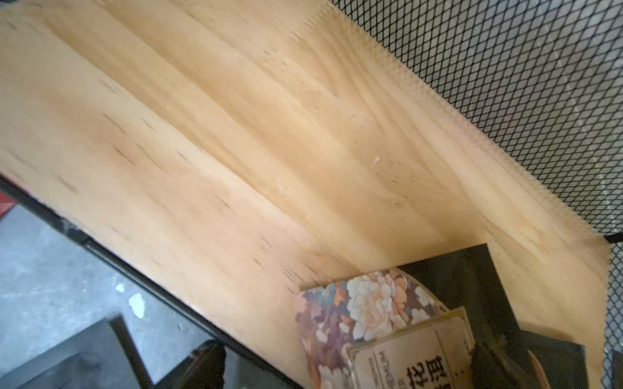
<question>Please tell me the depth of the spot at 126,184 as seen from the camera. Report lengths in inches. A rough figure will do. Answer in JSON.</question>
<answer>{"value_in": 5}</answer>
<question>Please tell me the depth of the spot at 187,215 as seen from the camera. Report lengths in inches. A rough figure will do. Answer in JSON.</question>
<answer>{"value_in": 5}</answer>
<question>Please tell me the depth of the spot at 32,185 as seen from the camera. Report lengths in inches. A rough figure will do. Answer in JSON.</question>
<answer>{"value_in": 5}</answer>
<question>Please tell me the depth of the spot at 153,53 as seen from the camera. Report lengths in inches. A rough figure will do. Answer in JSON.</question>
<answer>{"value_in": 6}</answer>
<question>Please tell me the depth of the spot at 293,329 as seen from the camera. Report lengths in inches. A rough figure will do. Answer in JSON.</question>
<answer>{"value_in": 4}</answer>
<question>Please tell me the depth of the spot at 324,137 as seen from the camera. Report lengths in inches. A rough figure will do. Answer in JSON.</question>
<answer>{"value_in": 6}</answer>
